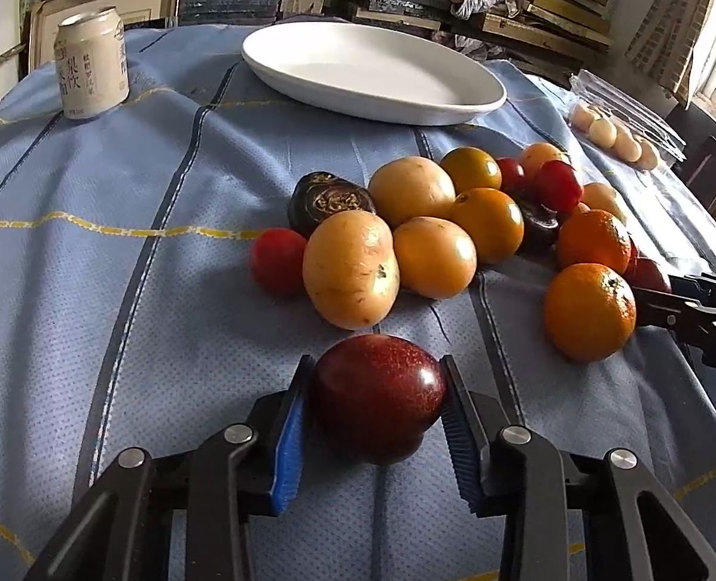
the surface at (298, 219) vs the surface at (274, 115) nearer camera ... the surface at (298, 219)
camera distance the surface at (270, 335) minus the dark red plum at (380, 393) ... 48 millimetres
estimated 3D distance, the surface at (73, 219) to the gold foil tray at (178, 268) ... not found
